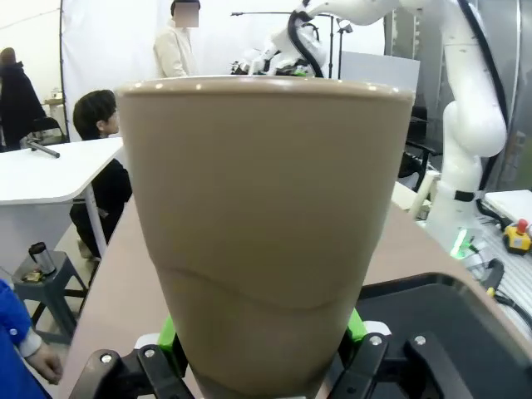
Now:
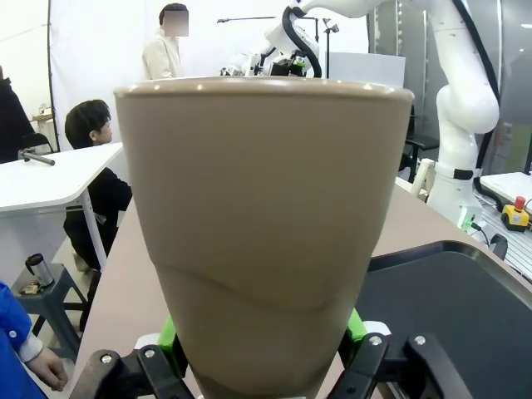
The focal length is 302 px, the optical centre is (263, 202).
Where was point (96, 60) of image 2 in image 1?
[108, 48]
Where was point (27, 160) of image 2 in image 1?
[33, 149]
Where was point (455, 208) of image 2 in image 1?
[454, 229]
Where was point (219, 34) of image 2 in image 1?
[233, 27]
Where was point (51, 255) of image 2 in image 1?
[55, 242]
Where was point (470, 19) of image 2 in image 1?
[482, 34]
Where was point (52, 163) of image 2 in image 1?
[57, 155]
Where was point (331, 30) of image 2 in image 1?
[344, 30]
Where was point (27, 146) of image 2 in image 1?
[38, 130]
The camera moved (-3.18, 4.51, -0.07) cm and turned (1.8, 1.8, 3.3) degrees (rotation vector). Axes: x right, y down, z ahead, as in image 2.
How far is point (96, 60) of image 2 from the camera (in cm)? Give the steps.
Match in image 1: (108, 48)
Lens distortion: too large to triangulate
Depth by eye ≈ 195.5 cm
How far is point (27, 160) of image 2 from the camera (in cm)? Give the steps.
Match in image 1: (33, 149)
Lens distortion: too large to triangulate
Depth by eye ≈ 102.7 cm
